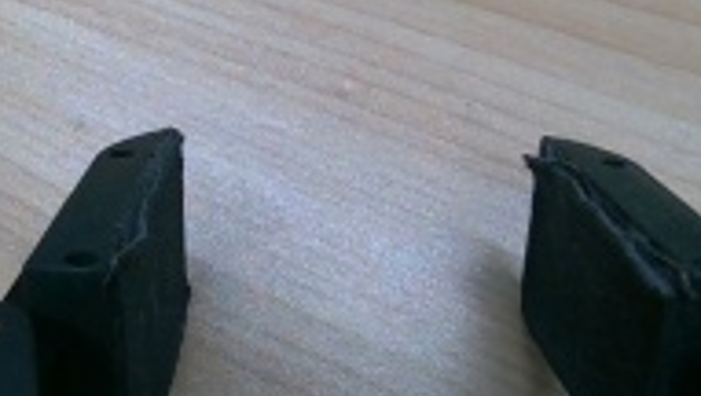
From the lens, the surface at (625, 284) is about seven centimetres away.
Comparing how far the surface at (115, 89) and the surface at (67, 269) are from the camera, the farther is the surface at (115, 89).
The nearer to the camera, of the surface at (633, 75) and the surface at (130, 324), is the surface at (130, 324).
The depth of the surface at (464, 34) is thirteen centimetres.
The actual distance between the surface at (625, 284) and the surface at (633, 75) is close to seven centimetres.
In this image, the depth of the surface at (508, 181) is roughly twelve centimetres.
